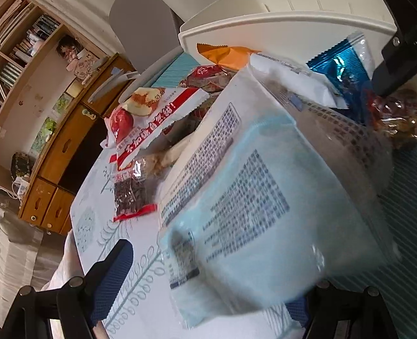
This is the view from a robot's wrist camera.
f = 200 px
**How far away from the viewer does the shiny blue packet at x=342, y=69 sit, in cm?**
Around 9.6 centimeters

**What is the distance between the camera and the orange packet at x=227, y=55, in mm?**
Around 148 millimeters

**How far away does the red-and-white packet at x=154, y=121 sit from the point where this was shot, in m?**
Around 0.157 meters

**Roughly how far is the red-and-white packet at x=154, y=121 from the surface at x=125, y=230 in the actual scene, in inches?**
Around 5.4 inches

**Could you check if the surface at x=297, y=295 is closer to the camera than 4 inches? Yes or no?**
Yes

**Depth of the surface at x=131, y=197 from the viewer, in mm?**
Around 205 millimeters

